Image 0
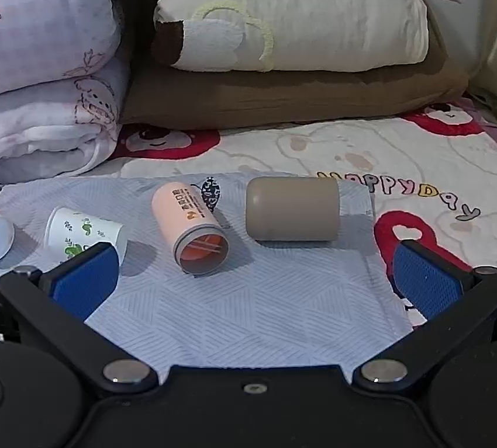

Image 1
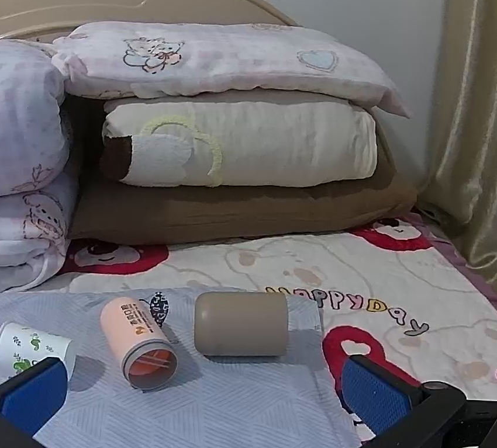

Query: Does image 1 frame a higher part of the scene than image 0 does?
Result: yes
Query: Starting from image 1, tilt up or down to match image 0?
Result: down
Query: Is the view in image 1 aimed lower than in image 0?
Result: no
